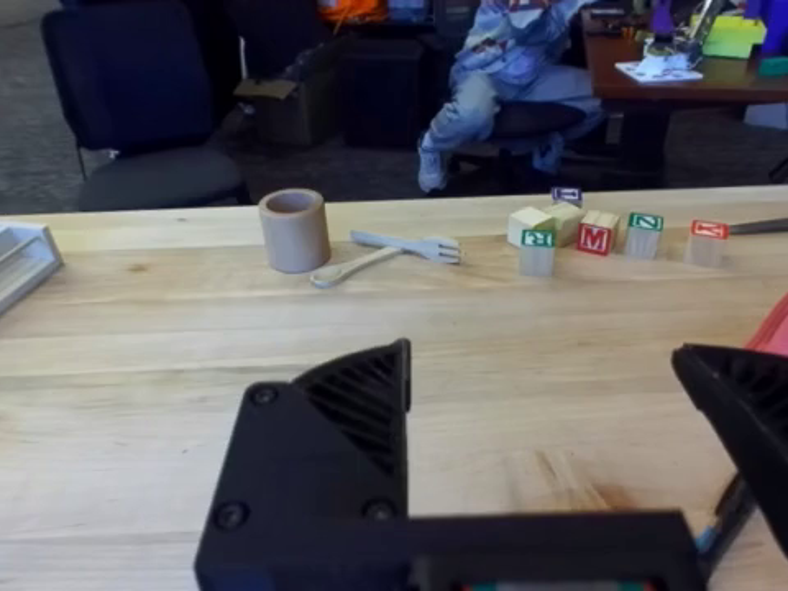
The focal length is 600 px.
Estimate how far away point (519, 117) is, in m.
2.320
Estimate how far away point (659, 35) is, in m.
1.487
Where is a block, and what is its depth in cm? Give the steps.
Pixel: (710, 232)
Edge pixels: (703, 264), (711, 222)
Apparent span = √((711 − 703)² + (264 − 222)²) = 43 px
Actual span ≈ 3.8 cm
Depth = focal length × actual span / apparent span = 600 × 3.8 / 43 = 53.0 cm
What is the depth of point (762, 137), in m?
3.060
